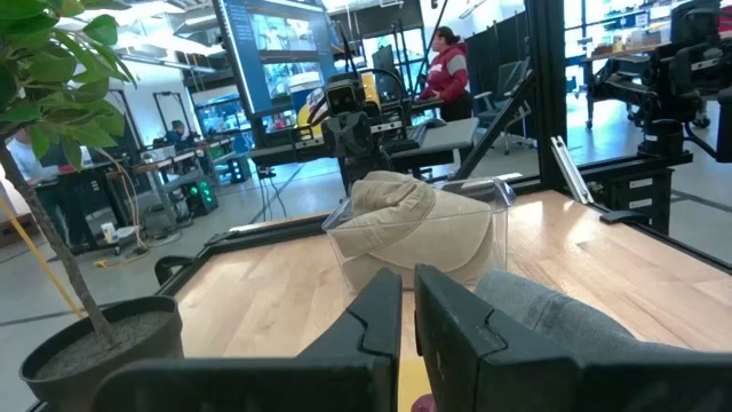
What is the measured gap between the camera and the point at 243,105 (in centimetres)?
127.5

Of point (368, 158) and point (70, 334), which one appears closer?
point (70, 334)

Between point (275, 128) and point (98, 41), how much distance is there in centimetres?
108.8

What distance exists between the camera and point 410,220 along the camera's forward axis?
0.47m

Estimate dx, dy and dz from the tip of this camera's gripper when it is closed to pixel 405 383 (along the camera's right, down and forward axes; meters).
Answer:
(0.023, 0.138, 0.223)

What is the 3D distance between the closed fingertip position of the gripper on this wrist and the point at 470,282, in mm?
392

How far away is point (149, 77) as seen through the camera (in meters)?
4.82

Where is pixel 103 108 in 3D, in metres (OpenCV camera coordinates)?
(-0.236, -0.090, 0.326)

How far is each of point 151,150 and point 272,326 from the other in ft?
16.68

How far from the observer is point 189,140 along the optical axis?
501.4cm

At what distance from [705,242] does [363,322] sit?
290.7cm

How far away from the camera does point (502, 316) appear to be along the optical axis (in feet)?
0.23

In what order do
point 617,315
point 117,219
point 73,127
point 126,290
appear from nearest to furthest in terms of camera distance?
point 73,127 → point 617,315 → point 126,290 → point 117,219

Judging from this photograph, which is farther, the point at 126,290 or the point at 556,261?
the point at 126,290

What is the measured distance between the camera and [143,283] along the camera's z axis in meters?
3.12

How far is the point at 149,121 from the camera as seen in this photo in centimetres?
484.1

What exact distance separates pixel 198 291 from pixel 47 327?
304.7cm

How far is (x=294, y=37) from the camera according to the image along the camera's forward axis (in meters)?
1.52

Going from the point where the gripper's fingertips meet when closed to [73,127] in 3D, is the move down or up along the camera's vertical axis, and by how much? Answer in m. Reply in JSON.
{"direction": "up", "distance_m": 0.090}

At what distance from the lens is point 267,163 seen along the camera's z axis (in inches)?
53.45

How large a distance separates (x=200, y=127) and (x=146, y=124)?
649mm

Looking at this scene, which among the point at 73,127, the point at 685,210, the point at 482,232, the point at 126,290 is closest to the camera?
the point at 73,127

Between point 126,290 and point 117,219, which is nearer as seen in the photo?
point 126,290

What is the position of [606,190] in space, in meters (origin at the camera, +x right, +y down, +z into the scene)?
(0.497, -0.040, 0.767)

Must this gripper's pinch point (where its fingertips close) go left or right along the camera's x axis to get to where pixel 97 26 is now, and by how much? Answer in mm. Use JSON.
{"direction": "left", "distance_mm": 237}

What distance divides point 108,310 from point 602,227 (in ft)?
2.13

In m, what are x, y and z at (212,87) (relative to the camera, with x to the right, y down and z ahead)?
(-2.182, -1.700, 5.130)
